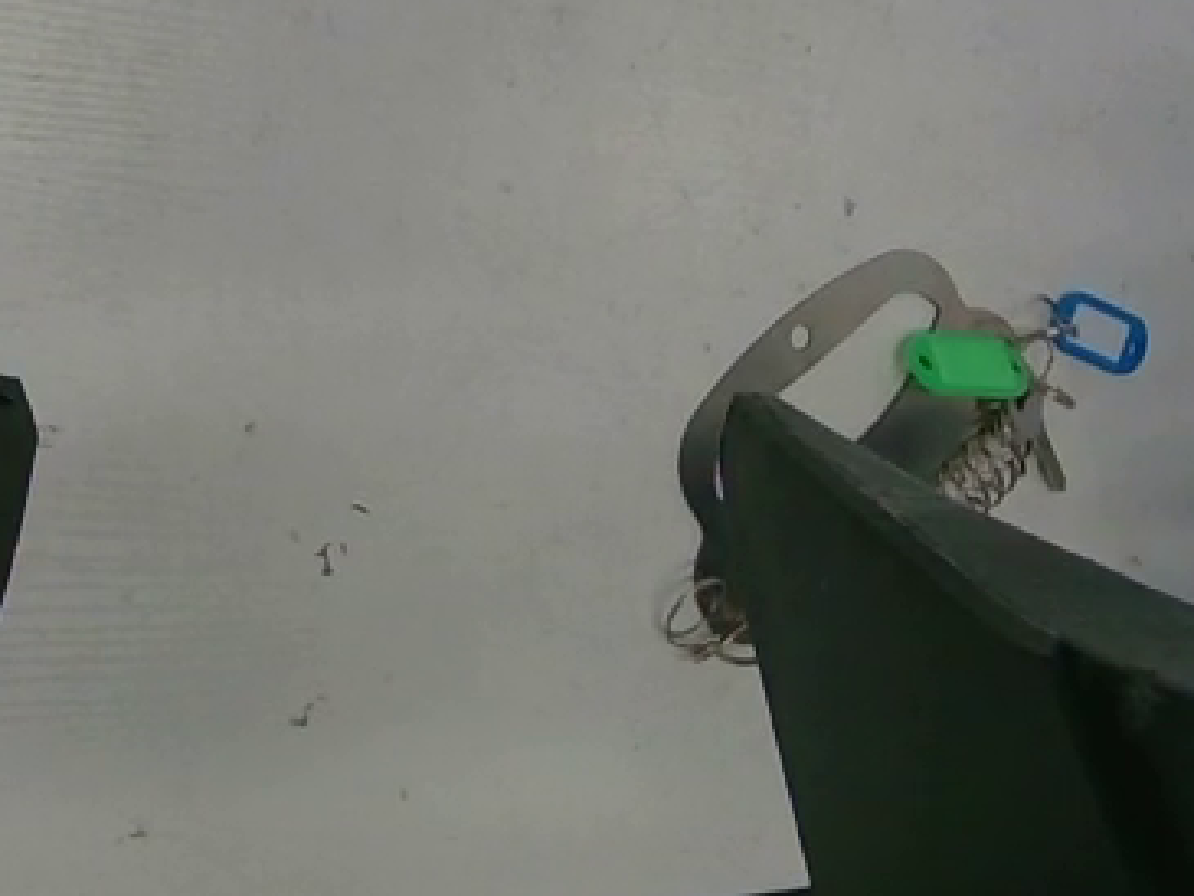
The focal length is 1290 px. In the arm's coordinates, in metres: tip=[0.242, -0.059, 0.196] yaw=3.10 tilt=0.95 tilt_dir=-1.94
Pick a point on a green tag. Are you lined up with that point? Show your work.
Green tag: pixel (947, 364)
Going straight down, the gripper lands at: (95, 327)
Error right in the image ≈ 0.271 m
Error up in the image ≈ -0.016 m
Image right, in the arm's axes = (cos(yaw), sin(yaw)) = (cos(3.10), sin(3.10)) = (-0.999, 0.042)
Image up, in the arm's axes = (-sin(yaw), cos(yaw)) = (-0.042, -0.999)
Move = error right × image right + error up × image up = 0.271 × (-0.999, 0.042) + (-0.016) × (-0.042, -0.999) = (-0.270, 0.027) m
Target = tip + move = (0.242, -0.059) + (-0.270, 0.027) = (-0.028, -0.032) m
Length of the move = √((-0.270)² + 0.027²) = 0.271 m
Lined up (within 0.02 m)? 0.271 ≥ 0.02, so no
